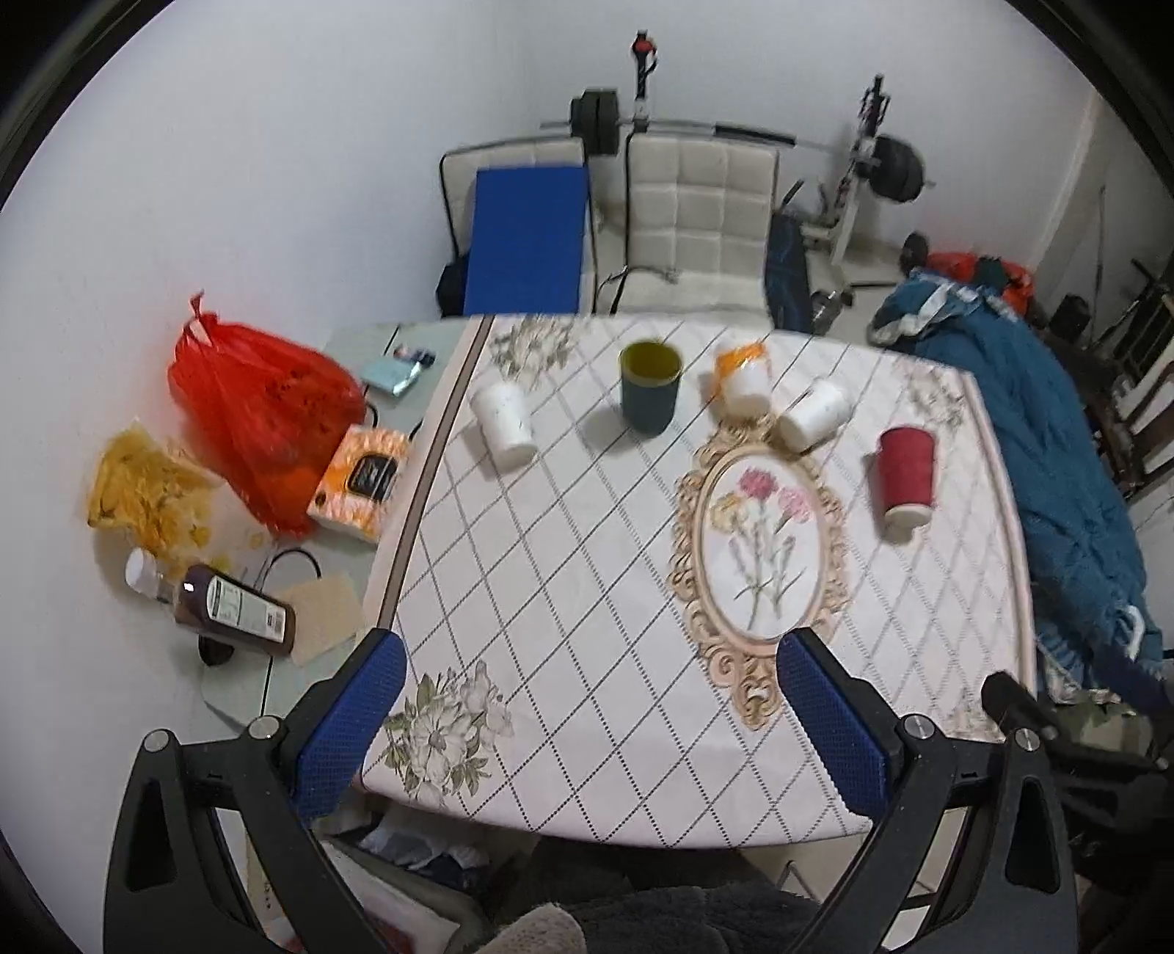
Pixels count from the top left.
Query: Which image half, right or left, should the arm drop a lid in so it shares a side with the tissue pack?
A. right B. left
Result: B
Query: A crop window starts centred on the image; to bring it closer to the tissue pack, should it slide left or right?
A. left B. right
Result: A
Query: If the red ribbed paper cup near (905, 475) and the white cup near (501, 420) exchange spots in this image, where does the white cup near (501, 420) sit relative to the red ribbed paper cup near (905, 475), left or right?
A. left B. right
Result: B
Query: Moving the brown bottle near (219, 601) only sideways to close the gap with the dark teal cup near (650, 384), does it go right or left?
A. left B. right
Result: B
